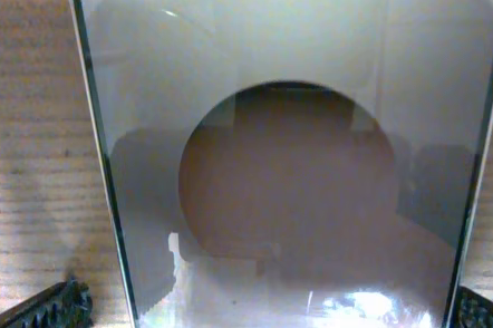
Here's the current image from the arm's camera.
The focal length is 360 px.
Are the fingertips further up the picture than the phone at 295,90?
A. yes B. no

B.

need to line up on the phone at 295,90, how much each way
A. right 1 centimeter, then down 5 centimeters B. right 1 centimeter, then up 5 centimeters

B.

